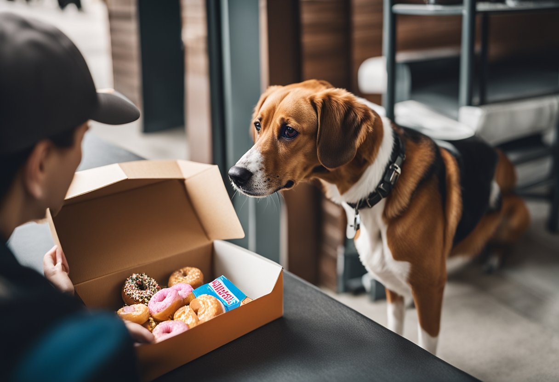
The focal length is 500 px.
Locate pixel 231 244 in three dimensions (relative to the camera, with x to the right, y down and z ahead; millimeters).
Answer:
(-100, 113, 1044)

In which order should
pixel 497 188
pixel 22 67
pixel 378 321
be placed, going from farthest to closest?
1. pixel 378 321
2. pixel 497 188
3. pixel 22 67

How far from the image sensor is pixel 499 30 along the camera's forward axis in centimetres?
330

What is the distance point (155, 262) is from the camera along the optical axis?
1017 mm

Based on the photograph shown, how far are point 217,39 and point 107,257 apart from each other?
5.31 feet

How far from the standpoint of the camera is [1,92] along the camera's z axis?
20.6 inches

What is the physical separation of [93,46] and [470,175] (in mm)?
4768

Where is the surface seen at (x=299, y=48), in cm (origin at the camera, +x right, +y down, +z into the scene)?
(10, -68, 240)

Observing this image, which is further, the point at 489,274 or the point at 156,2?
the point at 156,2

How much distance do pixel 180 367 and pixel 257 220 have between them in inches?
69.1

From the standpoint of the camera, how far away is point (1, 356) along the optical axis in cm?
46

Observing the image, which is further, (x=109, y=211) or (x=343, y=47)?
(x=343, y=47)

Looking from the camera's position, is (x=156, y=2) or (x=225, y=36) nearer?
(x=225, y=36)

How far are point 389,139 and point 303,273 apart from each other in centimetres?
159

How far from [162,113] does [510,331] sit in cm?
338

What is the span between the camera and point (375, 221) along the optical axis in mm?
1399

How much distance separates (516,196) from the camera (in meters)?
2.51

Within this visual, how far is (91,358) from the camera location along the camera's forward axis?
1.54ft

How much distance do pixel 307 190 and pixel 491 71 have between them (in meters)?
1.20

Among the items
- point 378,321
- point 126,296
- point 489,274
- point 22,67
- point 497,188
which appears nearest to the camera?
point 22,67

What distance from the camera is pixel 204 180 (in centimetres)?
105

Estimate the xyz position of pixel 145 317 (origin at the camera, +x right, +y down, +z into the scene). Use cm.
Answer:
(-24, 23, 89)

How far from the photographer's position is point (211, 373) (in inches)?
30.2
